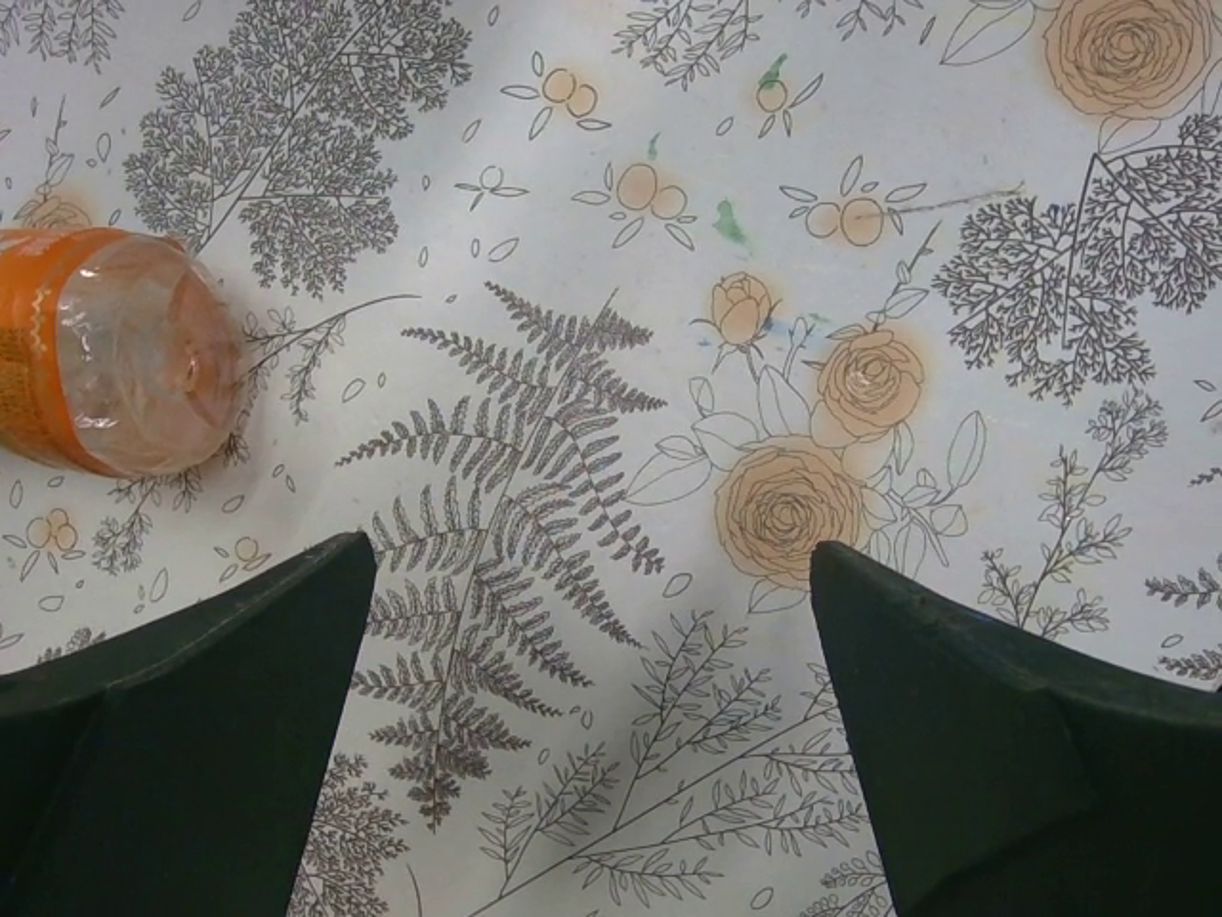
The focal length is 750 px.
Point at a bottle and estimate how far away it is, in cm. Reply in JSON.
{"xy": [121, 339], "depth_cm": 17.0}
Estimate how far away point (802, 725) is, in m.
0.202
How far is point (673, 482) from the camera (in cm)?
20.6
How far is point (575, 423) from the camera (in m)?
0.210
